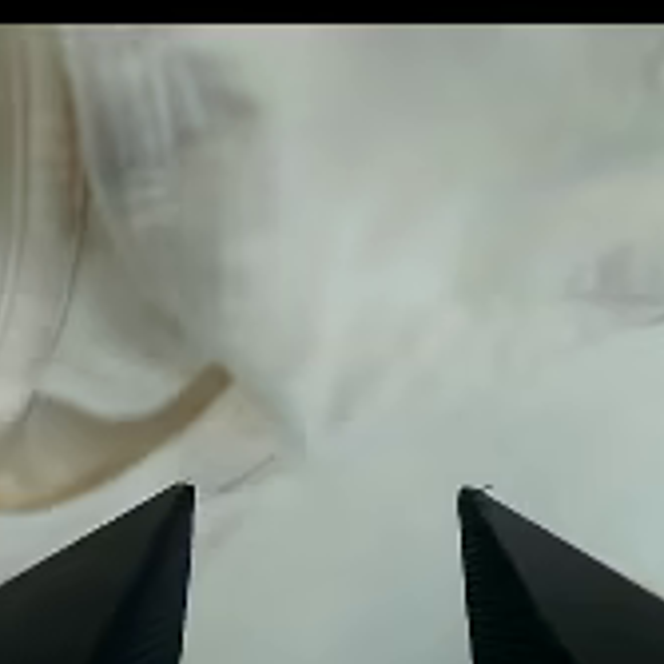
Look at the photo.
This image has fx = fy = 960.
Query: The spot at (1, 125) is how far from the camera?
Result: about 16.7 cm
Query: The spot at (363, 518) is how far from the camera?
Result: about 25.5 cm
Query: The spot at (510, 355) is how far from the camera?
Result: about 25.7 cm
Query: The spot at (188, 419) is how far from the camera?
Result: about 21.1 cm
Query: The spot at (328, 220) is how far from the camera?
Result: about 20.8 cm
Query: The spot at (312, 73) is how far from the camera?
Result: about 19.1 cm
